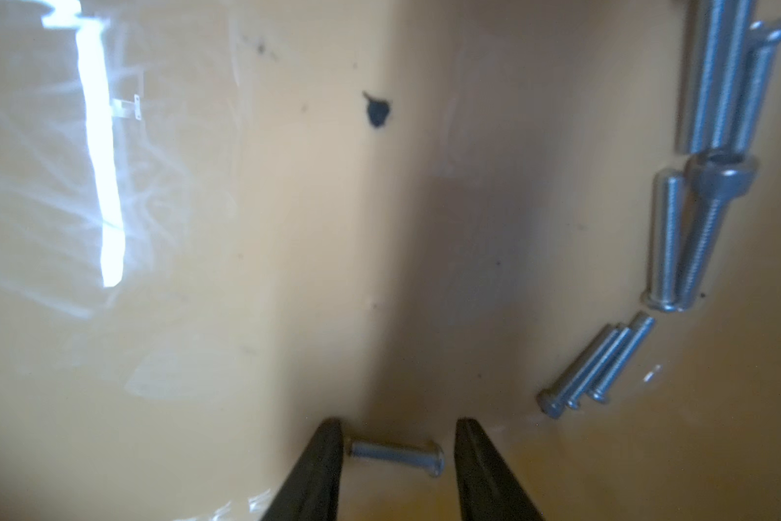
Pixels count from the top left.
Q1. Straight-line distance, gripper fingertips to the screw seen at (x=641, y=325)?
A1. ~86 mm

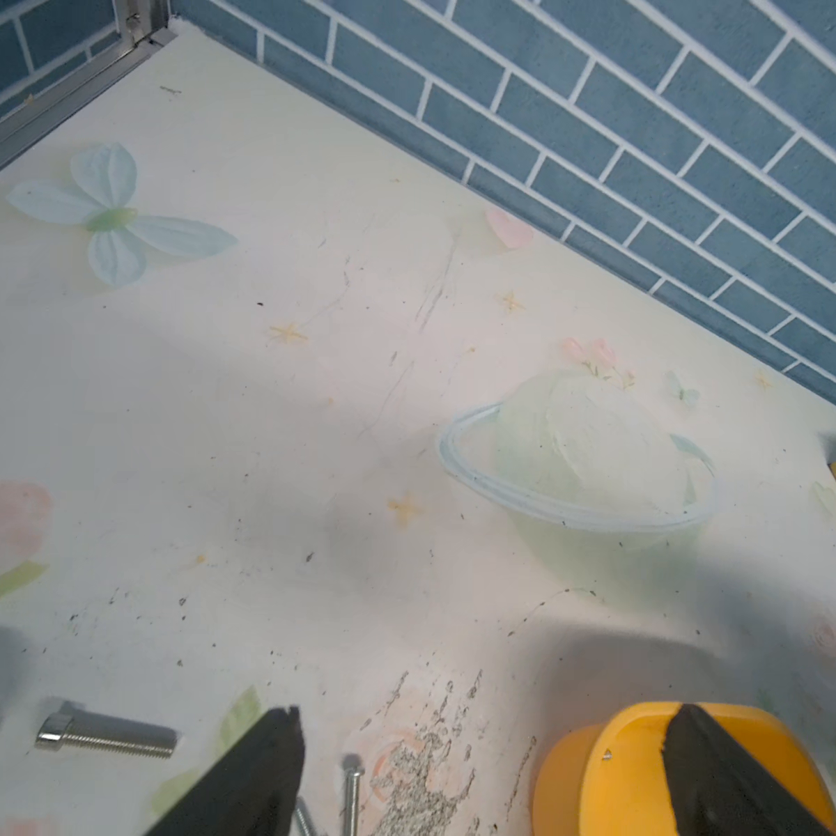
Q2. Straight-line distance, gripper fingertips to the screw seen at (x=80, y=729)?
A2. ~200 mm

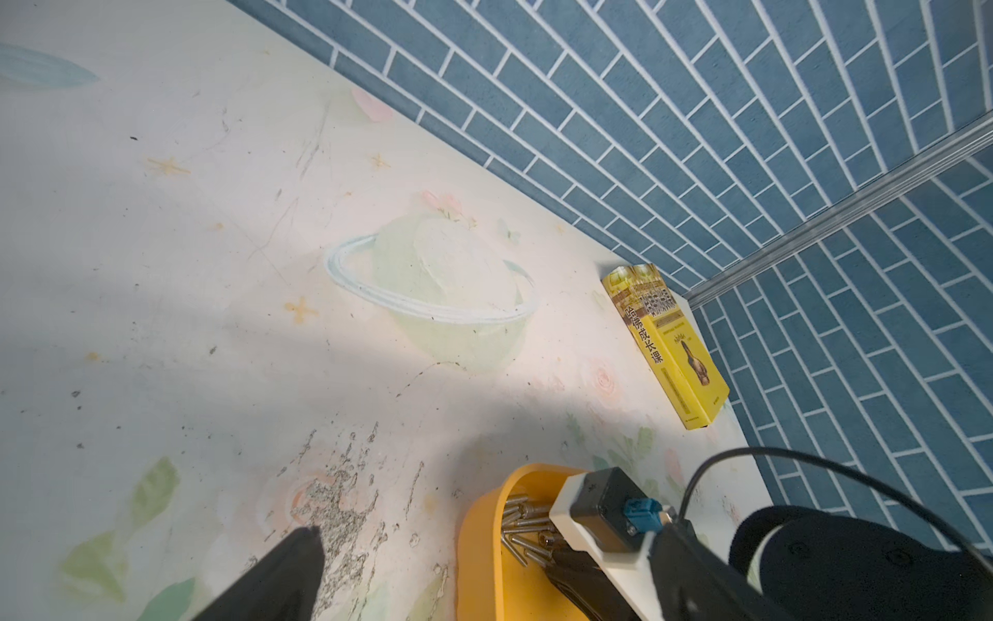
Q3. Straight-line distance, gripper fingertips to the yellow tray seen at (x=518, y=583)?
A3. ~227 mm

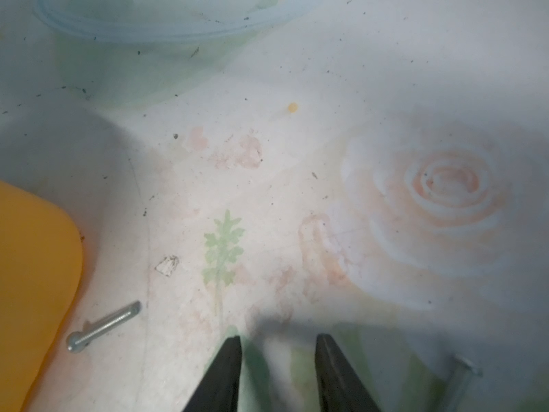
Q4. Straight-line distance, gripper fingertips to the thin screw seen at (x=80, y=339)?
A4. ~100 mm

